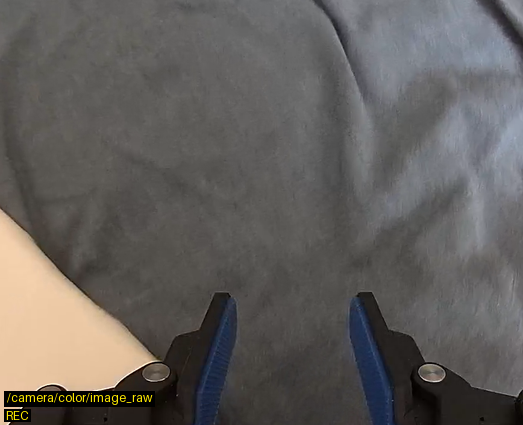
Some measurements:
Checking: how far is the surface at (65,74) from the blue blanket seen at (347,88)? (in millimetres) 181 mm
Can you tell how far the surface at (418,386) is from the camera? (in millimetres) 66 mm
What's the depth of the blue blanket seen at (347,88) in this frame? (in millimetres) 185 mm
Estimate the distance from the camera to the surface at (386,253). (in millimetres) 150 mm
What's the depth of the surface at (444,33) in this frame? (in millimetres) 191 mm
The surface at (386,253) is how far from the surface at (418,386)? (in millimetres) 89 mm
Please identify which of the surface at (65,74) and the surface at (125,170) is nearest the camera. The surface at (125,170)
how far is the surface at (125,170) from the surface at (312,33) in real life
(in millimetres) 134 mm
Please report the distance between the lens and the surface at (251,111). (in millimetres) 188 mm
